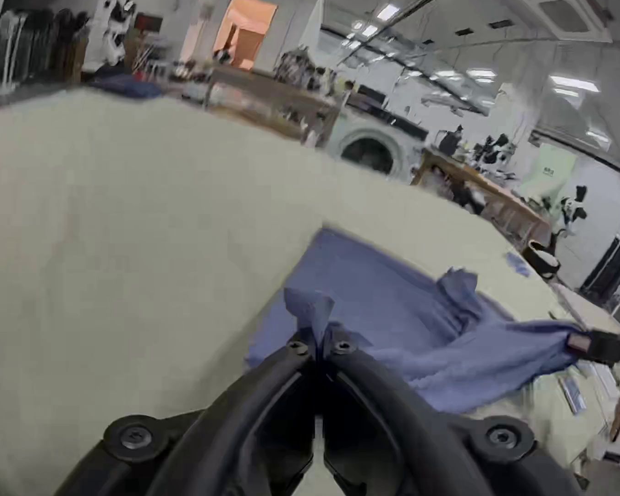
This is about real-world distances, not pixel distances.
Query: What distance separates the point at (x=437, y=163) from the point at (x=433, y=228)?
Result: I get 112.4 cm.
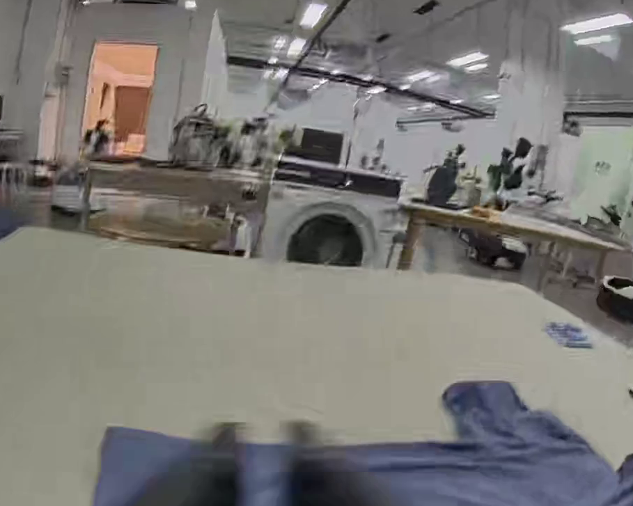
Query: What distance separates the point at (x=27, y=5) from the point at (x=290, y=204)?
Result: I get 626.8 cm.
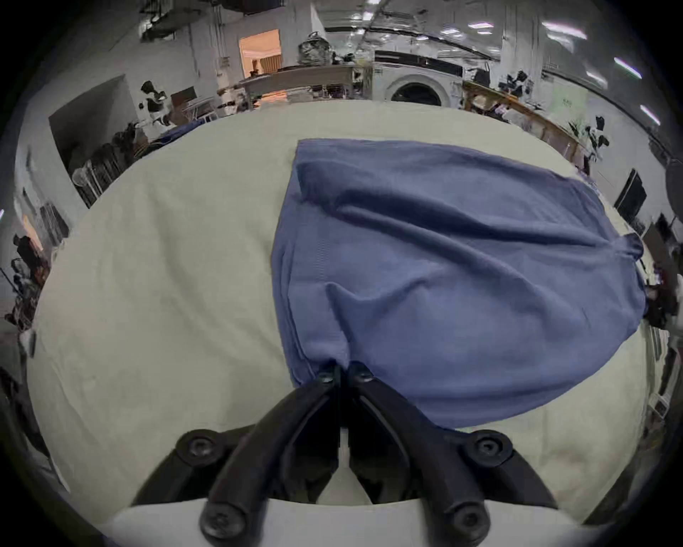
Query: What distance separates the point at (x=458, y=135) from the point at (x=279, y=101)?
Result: I get 179.7 cm.
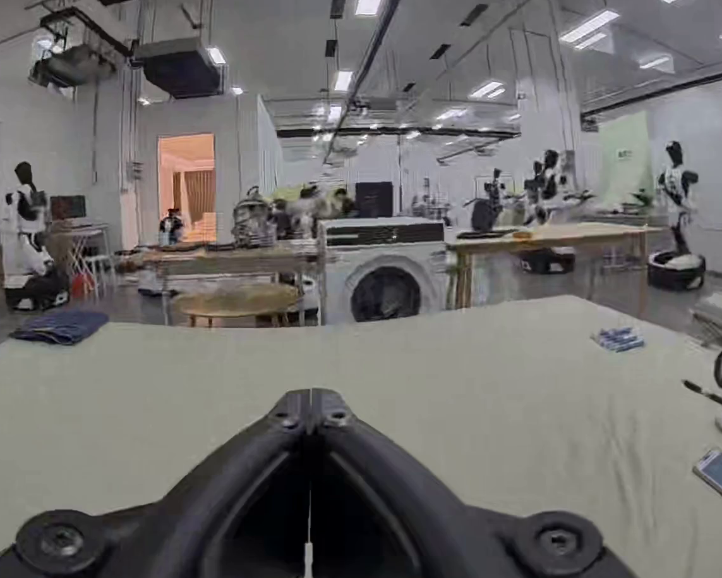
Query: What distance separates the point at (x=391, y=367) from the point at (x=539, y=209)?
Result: I get 466.6 cm.
